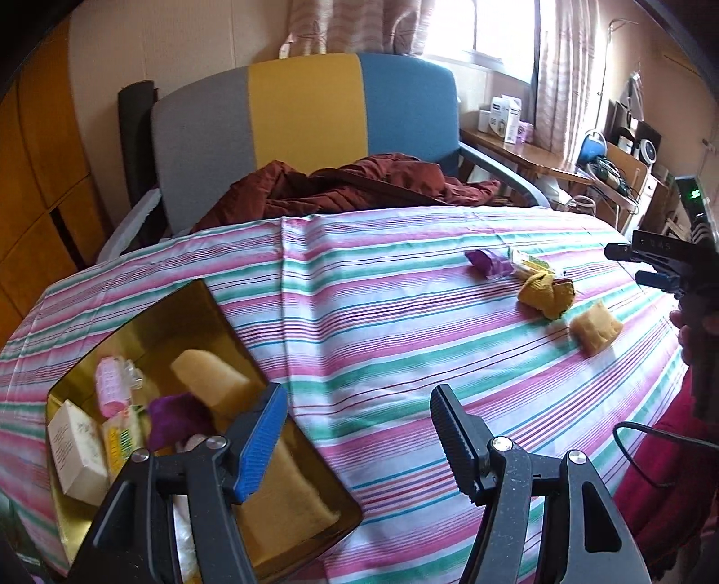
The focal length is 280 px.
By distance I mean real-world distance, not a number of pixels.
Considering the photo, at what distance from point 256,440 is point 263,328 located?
217mm

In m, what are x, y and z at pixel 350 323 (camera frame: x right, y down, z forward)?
(-0.007, 0.009, 0.289)

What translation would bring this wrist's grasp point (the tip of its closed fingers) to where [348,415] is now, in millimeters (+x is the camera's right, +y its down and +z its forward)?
(-8, 51, 95)

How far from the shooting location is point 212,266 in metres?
0.363

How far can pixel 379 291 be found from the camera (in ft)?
1.060

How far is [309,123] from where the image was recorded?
73.9cm

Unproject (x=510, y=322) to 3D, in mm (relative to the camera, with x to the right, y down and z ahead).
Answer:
(182, 9, 294)

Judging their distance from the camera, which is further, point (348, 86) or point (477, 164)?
point (477, 164)

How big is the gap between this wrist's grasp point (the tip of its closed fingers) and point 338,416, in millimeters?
112

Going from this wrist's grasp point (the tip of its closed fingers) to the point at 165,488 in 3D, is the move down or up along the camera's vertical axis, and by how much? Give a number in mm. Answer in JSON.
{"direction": "down", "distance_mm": 19}

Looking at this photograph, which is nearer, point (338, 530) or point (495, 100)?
point (338, 530)

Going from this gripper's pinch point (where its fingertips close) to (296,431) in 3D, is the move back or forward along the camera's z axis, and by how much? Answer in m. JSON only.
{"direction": "forward", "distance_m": 0.032}

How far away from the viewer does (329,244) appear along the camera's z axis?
38.3 cm

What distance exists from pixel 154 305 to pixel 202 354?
0.372 feet

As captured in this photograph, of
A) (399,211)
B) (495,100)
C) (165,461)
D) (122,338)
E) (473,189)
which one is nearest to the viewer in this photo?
(165,461)

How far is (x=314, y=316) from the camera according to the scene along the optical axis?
311 mm

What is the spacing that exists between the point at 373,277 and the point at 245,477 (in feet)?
0.959

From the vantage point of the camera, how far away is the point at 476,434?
3.15 inches

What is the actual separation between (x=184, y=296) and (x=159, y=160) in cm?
83.6

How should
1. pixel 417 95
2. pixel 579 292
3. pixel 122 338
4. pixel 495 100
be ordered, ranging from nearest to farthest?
pixel 122 338 → pixel 579 292 → pixel 417 95 → pixel 495 100

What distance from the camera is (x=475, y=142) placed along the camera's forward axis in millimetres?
1003

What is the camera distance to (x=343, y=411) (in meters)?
0.230

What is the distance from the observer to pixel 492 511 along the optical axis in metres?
0.048

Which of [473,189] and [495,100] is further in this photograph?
[495,100]

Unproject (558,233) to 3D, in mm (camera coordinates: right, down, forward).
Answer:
(427, -173, 453)

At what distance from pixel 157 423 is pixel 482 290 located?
1.263 ft

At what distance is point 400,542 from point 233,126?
104.8cm
